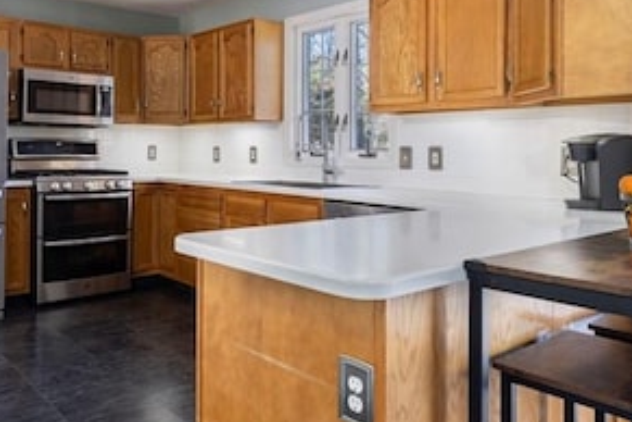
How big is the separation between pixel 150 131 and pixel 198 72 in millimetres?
833

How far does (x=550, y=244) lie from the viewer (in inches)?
65.3

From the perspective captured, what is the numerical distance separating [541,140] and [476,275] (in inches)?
87.9

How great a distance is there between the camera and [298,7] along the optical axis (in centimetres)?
453

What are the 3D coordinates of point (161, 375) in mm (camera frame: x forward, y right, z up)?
(3003, -765, -788)

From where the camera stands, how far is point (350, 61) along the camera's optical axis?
14.0 feet

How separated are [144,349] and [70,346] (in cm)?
41

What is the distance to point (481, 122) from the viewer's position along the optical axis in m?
3.59

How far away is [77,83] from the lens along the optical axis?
450cm

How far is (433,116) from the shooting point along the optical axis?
3796mm

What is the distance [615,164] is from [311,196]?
4.90 feet

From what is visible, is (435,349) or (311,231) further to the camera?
(311,231)

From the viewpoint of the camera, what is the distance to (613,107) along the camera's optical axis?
3050 millimetres

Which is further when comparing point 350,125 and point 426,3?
point 350,125

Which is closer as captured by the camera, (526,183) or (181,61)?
(526,183)

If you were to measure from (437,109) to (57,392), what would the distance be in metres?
2.38

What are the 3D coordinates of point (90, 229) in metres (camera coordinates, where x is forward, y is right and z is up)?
(4.30, -1.65, -0.13)

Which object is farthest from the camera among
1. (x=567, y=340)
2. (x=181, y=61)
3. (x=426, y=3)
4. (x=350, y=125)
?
(x=181, y=61)

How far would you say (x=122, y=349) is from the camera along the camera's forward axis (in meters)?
3.34

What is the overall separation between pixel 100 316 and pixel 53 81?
1.80 m

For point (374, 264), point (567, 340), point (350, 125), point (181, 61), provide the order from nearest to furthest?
point (374, 264) → point (567, 340) → point (350, 125) → point (181, 61)

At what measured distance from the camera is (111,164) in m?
5.19

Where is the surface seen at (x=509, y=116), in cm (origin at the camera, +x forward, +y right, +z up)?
(346, 99, 52)
